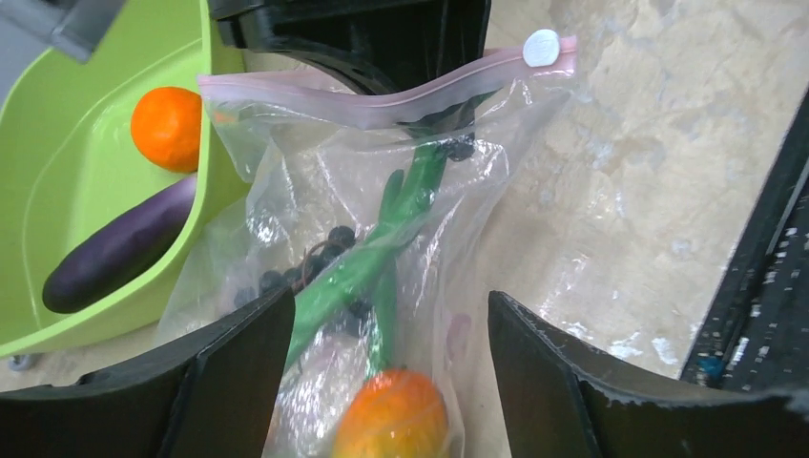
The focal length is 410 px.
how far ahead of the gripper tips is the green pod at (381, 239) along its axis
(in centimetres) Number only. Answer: 6.0
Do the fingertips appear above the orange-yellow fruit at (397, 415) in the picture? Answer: yes
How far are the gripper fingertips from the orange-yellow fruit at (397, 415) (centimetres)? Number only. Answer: 8.6
